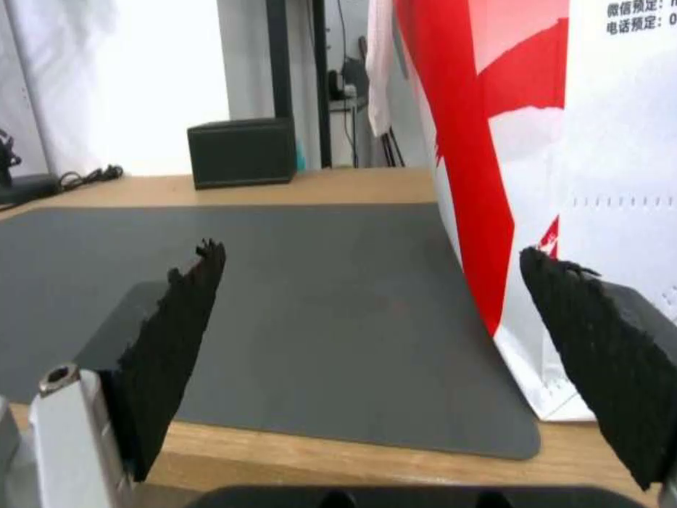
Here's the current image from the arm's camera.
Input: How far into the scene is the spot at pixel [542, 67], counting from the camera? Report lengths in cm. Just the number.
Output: 17.9
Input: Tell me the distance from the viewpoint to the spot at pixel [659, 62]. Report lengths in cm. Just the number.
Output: 16.3
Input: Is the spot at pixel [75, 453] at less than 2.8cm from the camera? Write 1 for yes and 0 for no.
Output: 0
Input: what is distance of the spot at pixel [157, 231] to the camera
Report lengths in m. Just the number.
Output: 0.537
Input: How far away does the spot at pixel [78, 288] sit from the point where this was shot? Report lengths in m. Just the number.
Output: 0.400
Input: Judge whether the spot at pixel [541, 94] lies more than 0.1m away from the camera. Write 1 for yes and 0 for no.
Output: 1
